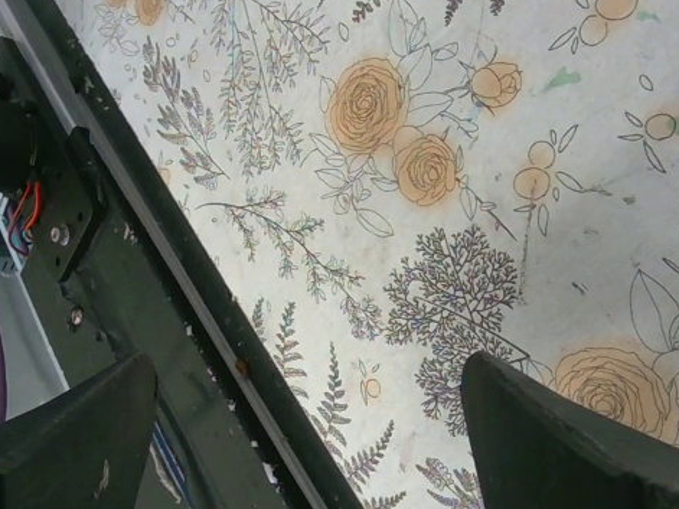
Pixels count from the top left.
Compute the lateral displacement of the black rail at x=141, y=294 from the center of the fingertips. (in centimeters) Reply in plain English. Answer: The lateral move that lines the hand up with the black rail at x=141, y=294 is 9.8 cm left.
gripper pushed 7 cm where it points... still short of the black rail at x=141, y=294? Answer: Yes.
